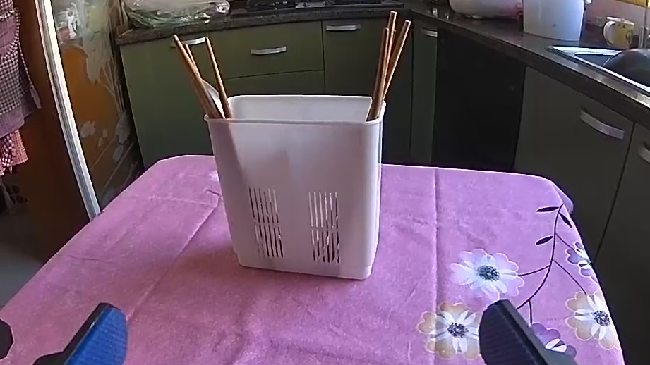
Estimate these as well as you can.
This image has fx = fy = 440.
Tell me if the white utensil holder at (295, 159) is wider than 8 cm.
yes
